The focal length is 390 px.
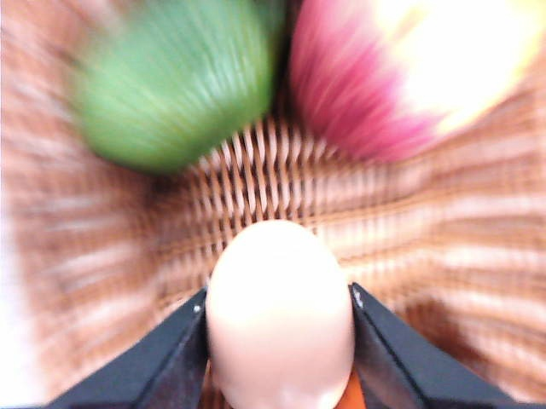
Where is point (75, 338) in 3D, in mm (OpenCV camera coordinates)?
(-71, 46, 133)

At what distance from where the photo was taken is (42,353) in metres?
0.124

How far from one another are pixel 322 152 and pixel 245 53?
66 millimetres

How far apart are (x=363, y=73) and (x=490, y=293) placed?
4.36 inches

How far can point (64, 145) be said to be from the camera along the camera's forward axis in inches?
5.48

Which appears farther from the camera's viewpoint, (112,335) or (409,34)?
(112,335)

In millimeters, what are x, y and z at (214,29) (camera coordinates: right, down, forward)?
(-22, -55, 123)

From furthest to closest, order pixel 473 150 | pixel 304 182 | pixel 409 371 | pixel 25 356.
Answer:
pixel 304 182 → pixel 473 150 → pixel 25 356 → pixel 409 371

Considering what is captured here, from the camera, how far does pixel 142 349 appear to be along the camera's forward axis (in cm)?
8.6

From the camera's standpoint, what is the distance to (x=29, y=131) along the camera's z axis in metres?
0.128

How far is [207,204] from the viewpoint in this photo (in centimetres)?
17.8

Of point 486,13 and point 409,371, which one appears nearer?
point 409,371

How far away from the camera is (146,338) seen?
91mm

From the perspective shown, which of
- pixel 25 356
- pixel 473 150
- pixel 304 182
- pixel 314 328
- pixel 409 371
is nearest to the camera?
pixel 409 371

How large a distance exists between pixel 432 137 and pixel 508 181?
0.043 meters

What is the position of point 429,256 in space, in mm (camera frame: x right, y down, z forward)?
(69, 25, 185)

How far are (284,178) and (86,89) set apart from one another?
87mm

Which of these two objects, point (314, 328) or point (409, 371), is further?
point (314, 328)

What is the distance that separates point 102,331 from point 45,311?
0.082 ft

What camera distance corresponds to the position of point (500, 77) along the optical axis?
0.397 ft

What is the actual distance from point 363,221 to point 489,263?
0.179 ft

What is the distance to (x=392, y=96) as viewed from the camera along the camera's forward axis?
11.4cm

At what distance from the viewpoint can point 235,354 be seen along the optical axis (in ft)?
0.336
